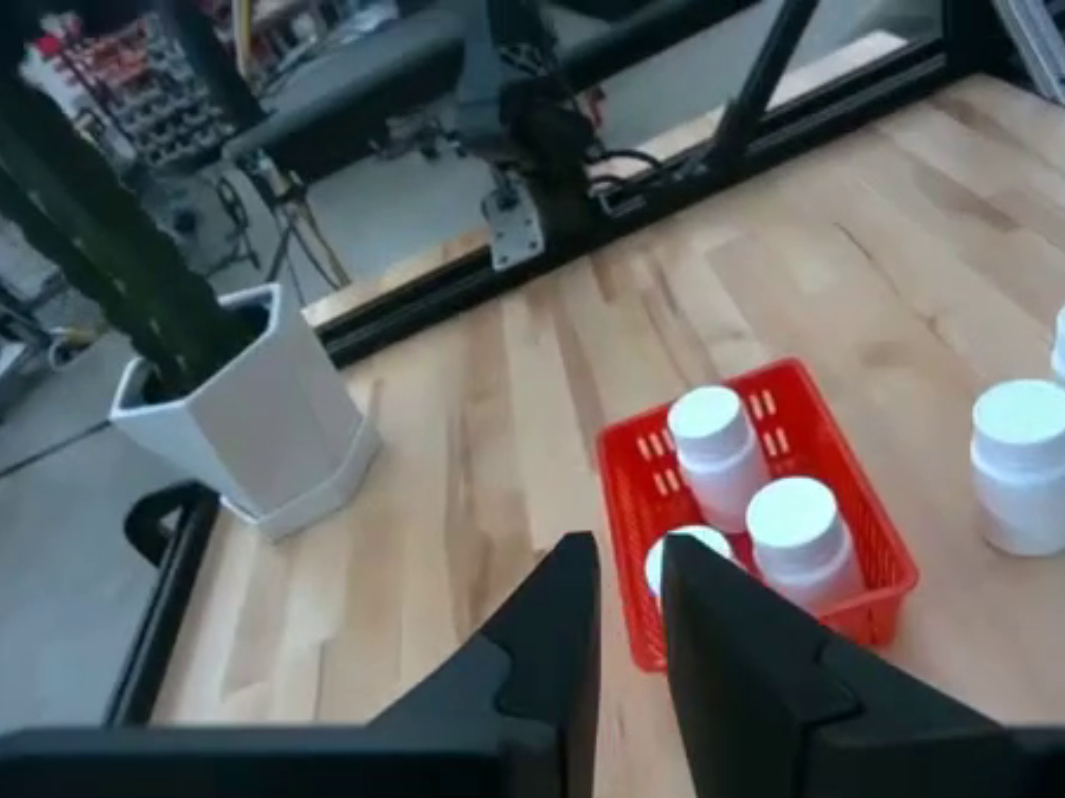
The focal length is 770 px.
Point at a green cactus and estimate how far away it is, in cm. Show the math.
Pixel: (10, 140)
Edges: (48, 257), (123, 189)
Span in pixels = √((123 − 48)² + (257 − 189)²) = 101 px
True span ≈ 6.1 cm
Distance from the camera = focal length × true span ÷ span in pixels = 770 × 6.1 ÷ 101 = 46.5 cm
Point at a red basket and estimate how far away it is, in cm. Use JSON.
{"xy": [652, 507], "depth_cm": 42.9}
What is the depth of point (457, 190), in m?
2.874
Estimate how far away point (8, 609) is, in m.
2.353
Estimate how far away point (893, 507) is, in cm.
37.5
